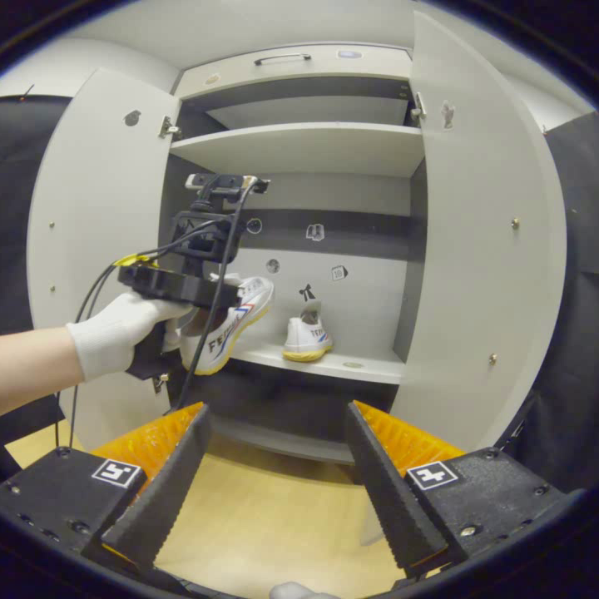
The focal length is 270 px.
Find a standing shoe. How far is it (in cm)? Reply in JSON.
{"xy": [308, 338], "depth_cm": 43.5}
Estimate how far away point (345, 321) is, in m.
0.646
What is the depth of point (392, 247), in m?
0.573
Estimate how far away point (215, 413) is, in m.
0.544
